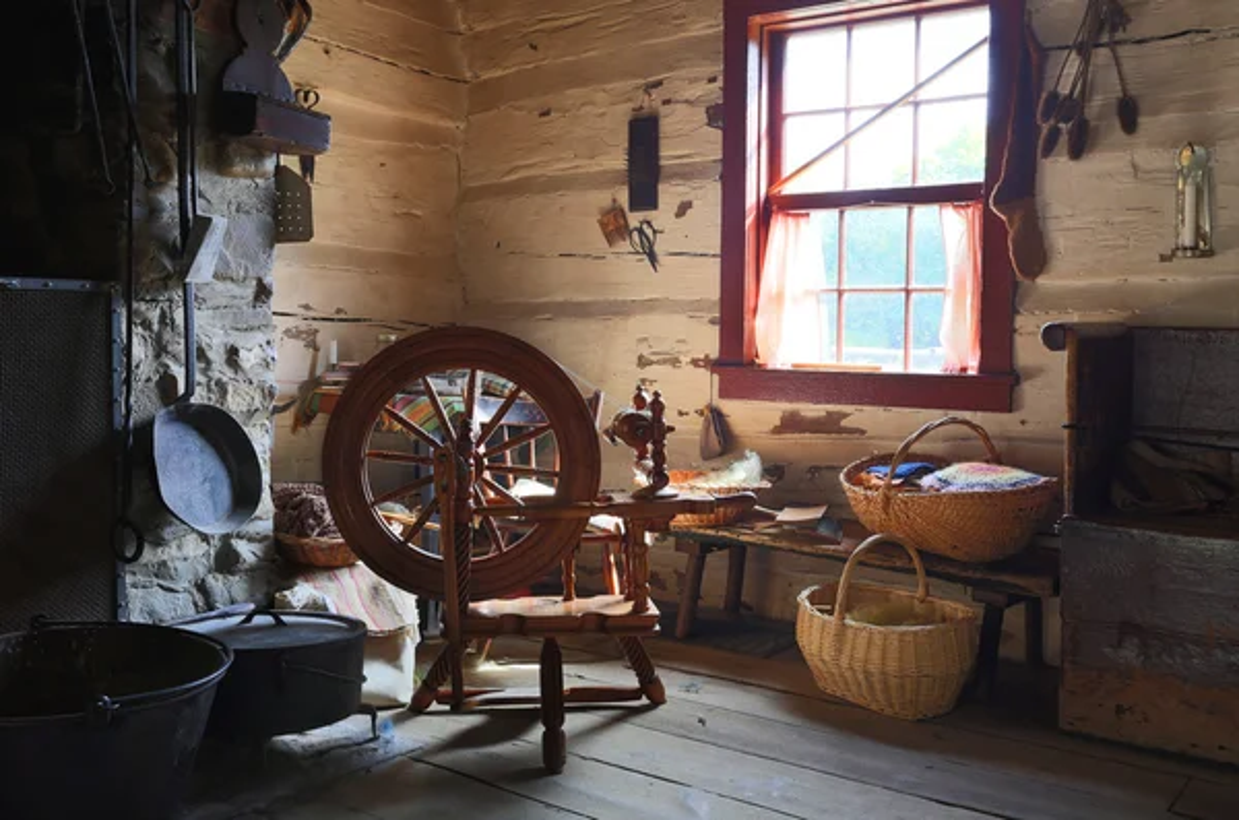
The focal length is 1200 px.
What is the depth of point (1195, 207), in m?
3.639
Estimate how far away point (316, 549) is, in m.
3.552
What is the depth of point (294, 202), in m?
3.537
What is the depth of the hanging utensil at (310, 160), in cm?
471.7
